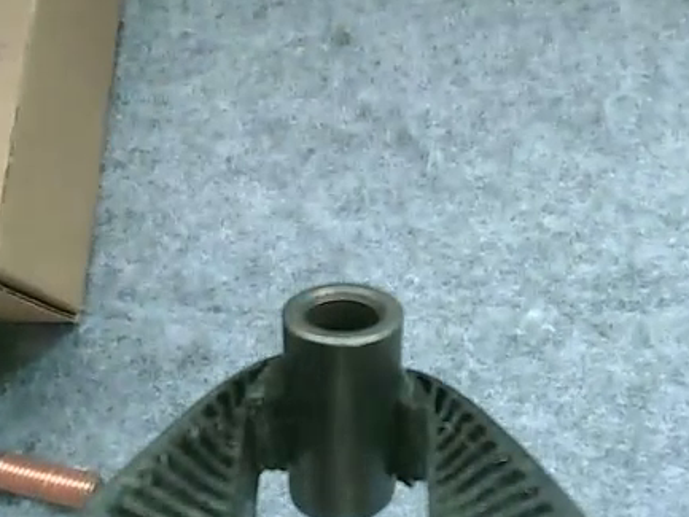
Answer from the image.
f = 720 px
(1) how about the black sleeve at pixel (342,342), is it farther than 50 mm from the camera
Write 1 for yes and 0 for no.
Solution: 1
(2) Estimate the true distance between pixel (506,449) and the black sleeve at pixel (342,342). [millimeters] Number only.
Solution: 28
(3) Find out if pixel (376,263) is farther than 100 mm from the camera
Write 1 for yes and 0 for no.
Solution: 1
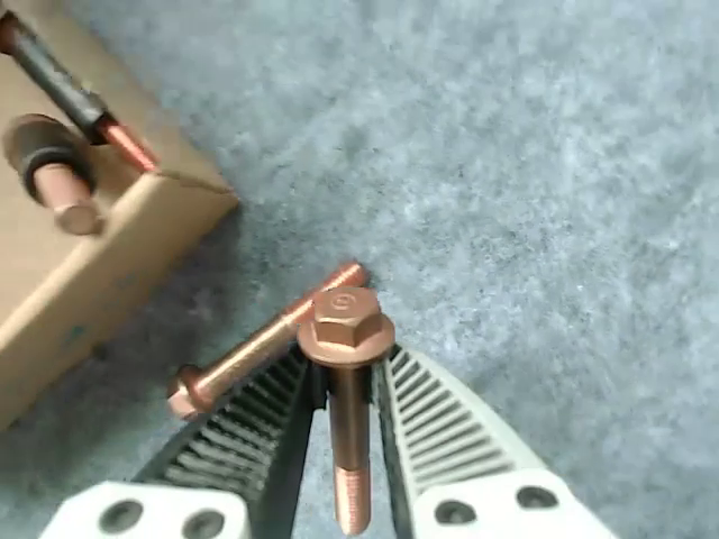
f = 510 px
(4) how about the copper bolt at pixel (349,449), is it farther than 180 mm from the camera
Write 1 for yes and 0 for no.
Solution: 0
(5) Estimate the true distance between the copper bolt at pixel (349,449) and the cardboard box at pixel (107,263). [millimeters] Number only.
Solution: 77
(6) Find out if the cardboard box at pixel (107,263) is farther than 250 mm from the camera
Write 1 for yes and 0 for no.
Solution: 0
